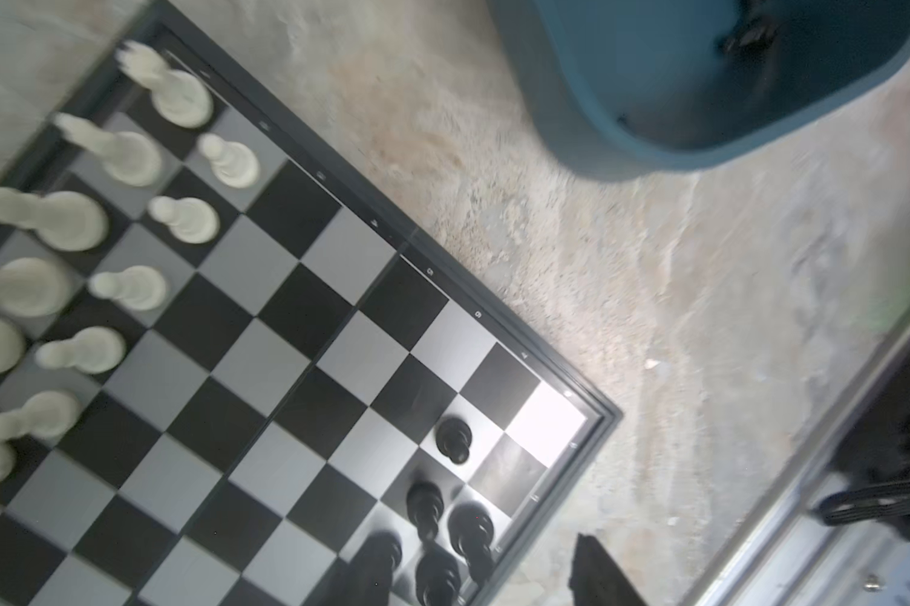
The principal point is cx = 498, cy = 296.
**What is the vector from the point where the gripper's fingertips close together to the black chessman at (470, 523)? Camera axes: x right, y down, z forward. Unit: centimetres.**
(-0.4, 3.2, 8.7)

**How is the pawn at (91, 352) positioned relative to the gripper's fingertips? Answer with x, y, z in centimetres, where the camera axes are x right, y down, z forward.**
(-14.5, -4.1, 5.8)

